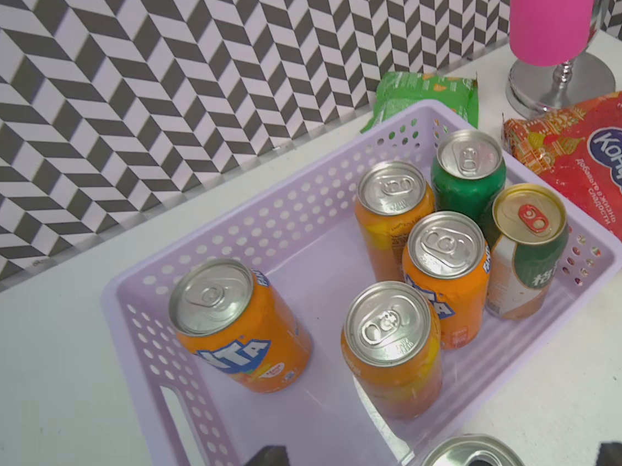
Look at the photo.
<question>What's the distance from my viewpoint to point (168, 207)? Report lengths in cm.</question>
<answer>~54 centimeters.</answer>
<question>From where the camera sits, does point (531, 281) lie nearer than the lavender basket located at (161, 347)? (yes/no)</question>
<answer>Yes.</answer>
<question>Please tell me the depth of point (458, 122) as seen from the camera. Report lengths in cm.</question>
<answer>~35 centimeters.</answer>
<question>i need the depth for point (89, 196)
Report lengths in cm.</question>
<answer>~50 centimeters.</answer>
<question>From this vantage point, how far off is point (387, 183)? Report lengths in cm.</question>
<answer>~29 centimeters.</answer>
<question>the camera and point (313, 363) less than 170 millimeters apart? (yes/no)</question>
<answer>No.</answer>
